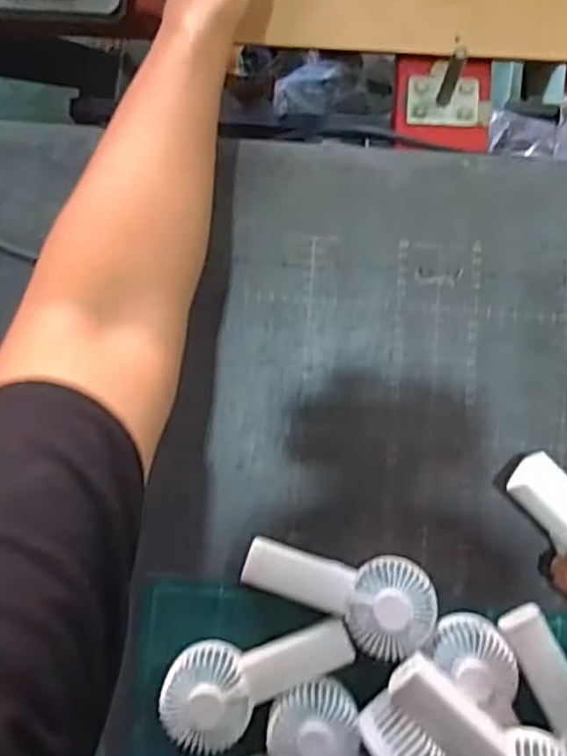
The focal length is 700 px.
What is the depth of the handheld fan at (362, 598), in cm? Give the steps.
Endpoints: (255, 537), (431, 638)
True size ~ 14.6 cm
Apparent size = sqrt((431 - 255)**2 + (638 - 537)**2) = 203 px
Depth = focal length * true size / apparent size = 700 * 14.6 / 203 = 50.3 cm
